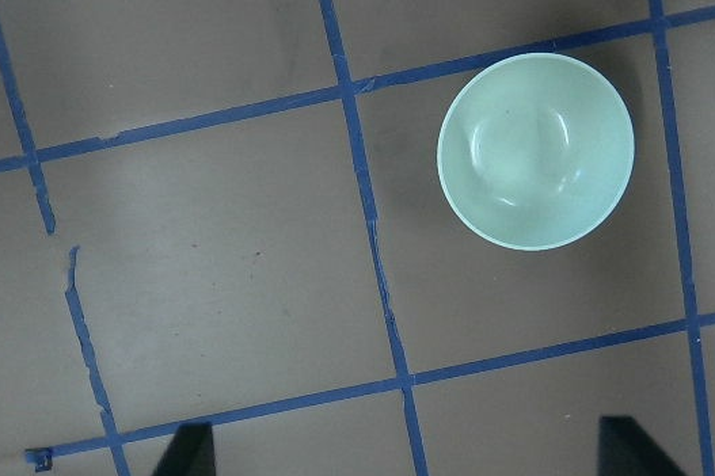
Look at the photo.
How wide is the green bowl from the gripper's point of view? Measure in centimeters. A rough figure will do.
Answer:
13
